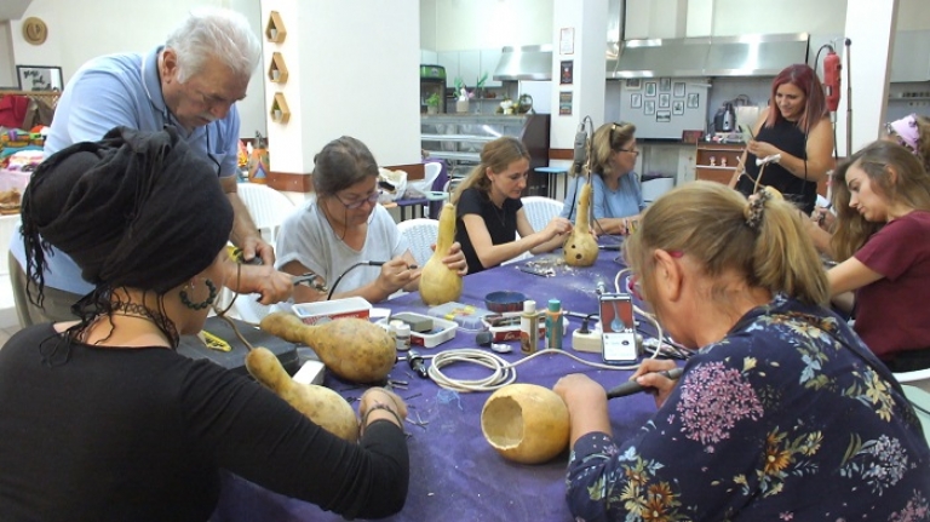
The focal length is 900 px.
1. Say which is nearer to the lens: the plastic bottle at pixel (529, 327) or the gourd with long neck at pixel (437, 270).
the plastic bottle
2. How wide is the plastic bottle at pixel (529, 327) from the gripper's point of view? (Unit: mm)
38 mm
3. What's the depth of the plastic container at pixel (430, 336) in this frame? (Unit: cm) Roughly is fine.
195 cm
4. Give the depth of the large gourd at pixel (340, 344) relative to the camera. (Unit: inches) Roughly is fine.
67 in
